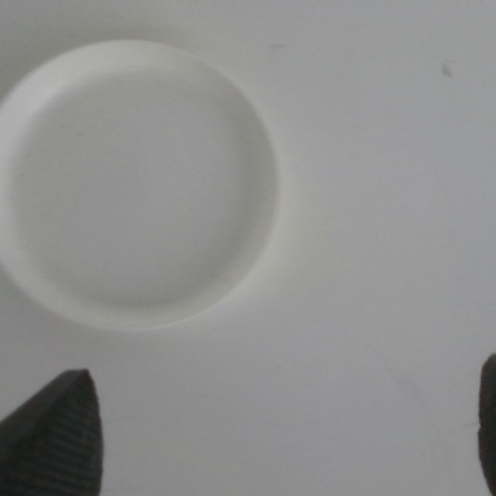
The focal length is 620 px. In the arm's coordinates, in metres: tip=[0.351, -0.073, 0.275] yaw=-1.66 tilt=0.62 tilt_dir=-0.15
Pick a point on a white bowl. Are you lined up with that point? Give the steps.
White bowl: pixel (126, 179)
Where the gripper would land, going straight down: (271, 410)
Gap right in the image ≈ -0.088 m
Gap up in the image ≈ 0.142 m
Image right, in the arm's axes = (cos(yaw), sin(yaw)) = (cos(-1.66), sin(-1.66)) = (-0.089, -0.996)
Image up, in the arm's axes = (-sin(yaw), cos(yaw)) = (0.996, -0.089)
Move = gap right × image right + gap up × image up = -0.088 × (-0.089, -0.996) + 0.142 × (0.996, -0.089) = (0.149, 0.075) m
Goal = tip + move = (0.351, -0.073) + (0.149, 0.075) = (0.500, 0.002) m
Distance to move = √(0.149² + 0.075²) = 0.167 m
Lined up (within 0.02 m)? 0.167 ≥ 0.02, so no
